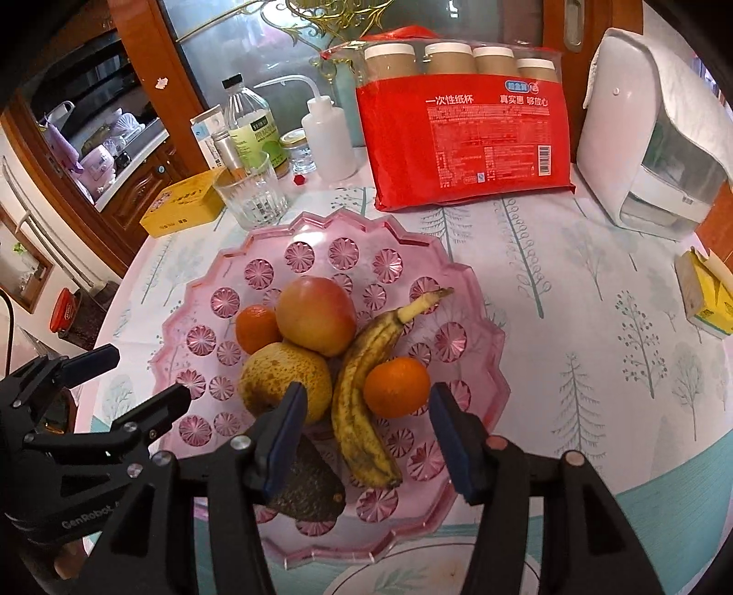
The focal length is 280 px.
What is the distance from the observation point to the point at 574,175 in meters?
0.332

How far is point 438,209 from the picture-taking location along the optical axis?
321mm

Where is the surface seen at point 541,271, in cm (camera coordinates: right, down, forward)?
(18.9, -4.8, 25.9)

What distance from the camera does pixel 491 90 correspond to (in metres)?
0.207

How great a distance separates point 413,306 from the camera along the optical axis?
206 millimetres

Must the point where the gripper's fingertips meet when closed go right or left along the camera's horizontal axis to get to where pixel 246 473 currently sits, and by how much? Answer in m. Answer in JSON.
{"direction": "left", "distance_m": 0.036}

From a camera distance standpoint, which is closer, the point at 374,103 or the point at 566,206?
the point at 374,103

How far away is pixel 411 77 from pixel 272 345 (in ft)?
0.926

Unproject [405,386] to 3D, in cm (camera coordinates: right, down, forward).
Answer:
(2.4, 4.4, 17.0)

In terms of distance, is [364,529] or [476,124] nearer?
[364,529]

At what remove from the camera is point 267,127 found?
334mm

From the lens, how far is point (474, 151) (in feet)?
0.836

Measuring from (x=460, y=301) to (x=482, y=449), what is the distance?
5.07 inches

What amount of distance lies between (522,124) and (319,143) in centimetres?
26.4

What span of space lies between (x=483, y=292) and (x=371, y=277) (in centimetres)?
11.0

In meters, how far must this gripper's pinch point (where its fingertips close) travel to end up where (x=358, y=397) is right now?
0.066

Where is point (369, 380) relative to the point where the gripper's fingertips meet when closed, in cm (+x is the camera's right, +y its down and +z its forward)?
(0.0, 0.6, 5.0)

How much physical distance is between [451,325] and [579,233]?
0.835 ft

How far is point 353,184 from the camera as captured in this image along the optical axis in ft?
1.213

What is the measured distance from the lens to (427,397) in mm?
175

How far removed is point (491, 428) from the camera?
13.9 cm

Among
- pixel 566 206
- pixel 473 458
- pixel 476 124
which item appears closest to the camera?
pixel 473 458

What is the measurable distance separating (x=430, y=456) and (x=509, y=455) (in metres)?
0.099

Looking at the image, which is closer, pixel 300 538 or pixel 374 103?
pixel 300 538

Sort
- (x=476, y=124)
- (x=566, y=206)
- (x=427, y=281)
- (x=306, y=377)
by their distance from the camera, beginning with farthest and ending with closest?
(x=566, y=206), (x=476, y=124), (x=427, y=281), (x=306, y=377)

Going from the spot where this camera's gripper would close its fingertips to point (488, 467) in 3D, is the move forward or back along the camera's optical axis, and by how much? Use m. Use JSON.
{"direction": "back", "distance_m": 0.062}

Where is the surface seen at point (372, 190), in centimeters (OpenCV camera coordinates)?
(0.7, -17.1, 35.7)
